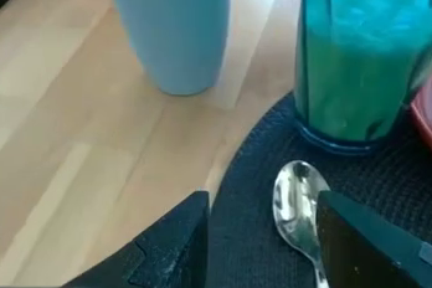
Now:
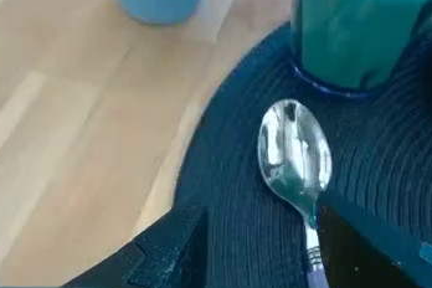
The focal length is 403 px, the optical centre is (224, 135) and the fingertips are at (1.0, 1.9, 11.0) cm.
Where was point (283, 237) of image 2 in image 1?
[298, 284]
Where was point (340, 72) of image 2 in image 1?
[347, 126]
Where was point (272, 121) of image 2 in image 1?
[284, 180]
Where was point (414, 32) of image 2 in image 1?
[409, 85]
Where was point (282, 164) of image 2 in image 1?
[294, 219]
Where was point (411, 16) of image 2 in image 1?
[405, 71]
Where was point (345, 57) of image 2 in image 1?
[350, 111]
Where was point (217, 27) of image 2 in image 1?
[235, 95]
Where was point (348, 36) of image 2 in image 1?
[351, 92]
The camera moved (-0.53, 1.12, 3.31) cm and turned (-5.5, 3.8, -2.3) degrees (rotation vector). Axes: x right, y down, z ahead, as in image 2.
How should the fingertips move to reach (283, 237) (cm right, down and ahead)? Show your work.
Same point in image 1: (298, 284)
Lens distortion: small
With the camera's turn undone = (298, 284) rotated by (5.5, -3.8, 2.3) degrees = (264, 242)
Disparity in x = 264 - 283 = -19 px
Pixels from centre = 264 - 224 = 40 px
Depth = (focal length * move right - pixels from centre * move ahead) / disparity = (403 * (-0.53) - 40 * 3.31) / (-19) = (-213.59 - 132.4) / (-19) = -345.99 / (-19) = 18.2 cm
Right of the camera = (x - centre x) * depth / focal length = (283 - 224) * 18.2 / 403 = 2.7 cm
Down from the camera = (y - centre y) * depth / focal length = (237 - 135) * 18.2 / 403 = 4.6 cm
Offset = (right, down, depth) - fingertips = (2.7, 4.6, 18.2) - (1.0, 1.9, 11.0) = (1.7, 2.7, 7.2) cm
If I closed now, would that point be between the fingertips? no
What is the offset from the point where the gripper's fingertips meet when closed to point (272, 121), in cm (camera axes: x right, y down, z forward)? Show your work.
Same point in image 1: (284, 180)
Lens distortion: small
With the camera's turn undone = (284, 180) rotated by (5.5, -3.8, 2.3) degrees = (256, 143)
Disparity in y = 143 - 121 = 22 px
Pixels from centre = 143 - 135 = 8 px
Depth = (focal length * move down - pixels from centre * move ahead) / disparity = (403 * 1.12 - 8 * 3.31) / 22 = (451.36 - 26.48) / 22 = 424.88 / 22 = 19.3 cm
Right of the camera = (x - centre x) * depth / focal length = (272 - 224) * 19.3 / 403 = 2.3 cm
Down from the camera = (y - centre y) * depth / focal length = (121 - 135) * 19.3 / 403 = -0.7 cm
Offset = (right, down, depth) - fingertips = (2.3, -0.7, 19.3) - (1.0, 1.9, 11.0) = (1.3, -2.6, 8.3) cm
If I closed now, would that point be between the fingertips? no
